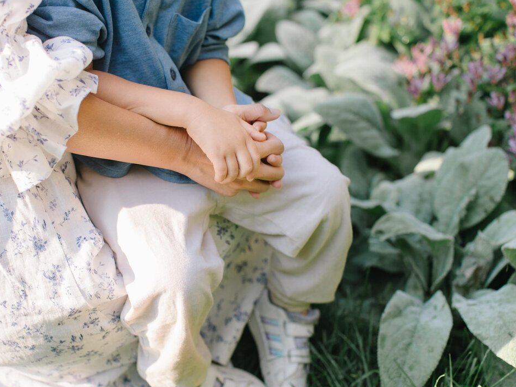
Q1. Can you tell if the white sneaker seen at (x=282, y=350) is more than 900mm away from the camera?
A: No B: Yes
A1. B: Yes

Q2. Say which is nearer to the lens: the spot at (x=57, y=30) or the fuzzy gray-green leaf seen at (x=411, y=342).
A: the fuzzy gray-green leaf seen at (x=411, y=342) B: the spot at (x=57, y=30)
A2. B: the spot at (x=57, y=30)

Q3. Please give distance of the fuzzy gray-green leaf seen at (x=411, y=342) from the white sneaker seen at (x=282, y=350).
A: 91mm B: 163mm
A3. B: 163mm

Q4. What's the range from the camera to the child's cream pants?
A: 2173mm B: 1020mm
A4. B: 1020mm

